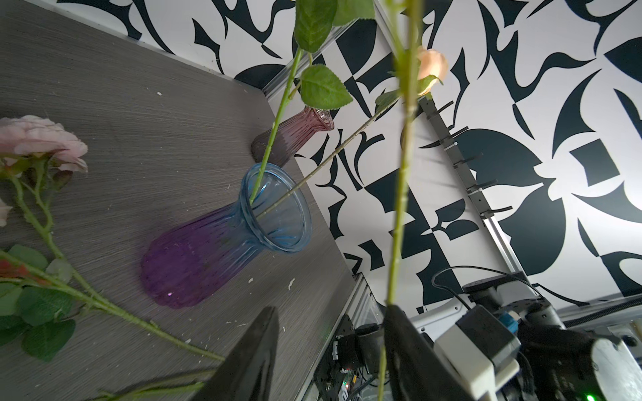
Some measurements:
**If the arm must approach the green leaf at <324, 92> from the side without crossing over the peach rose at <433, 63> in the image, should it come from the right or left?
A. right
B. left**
B

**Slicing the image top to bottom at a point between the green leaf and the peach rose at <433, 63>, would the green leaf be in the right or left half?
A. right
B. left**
B

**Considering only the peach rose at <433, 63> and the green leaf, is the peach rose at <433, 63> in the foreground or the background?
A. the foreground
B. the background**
B

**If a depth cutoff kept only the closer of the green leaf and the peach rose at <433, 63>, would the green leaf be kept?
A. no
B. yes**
B

